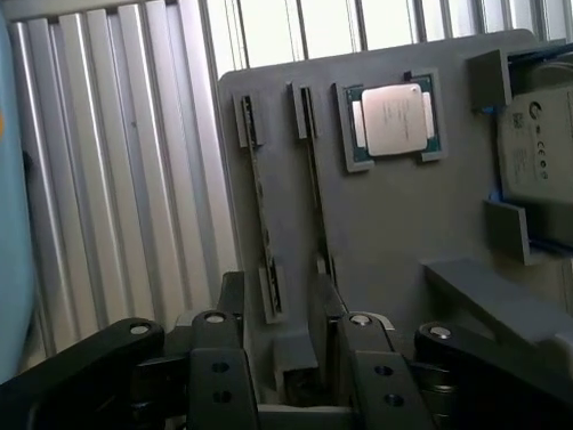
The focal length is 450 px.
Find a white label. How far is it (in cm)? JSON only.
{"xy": [550, 128], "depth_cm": 23.4}
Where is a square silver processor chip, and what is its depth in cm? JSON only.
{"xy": [395, 128], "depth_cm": 27.7}
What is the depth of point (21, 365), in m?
0.307
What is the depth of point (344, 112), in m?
0.280
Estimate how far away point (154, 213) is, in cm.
30.5
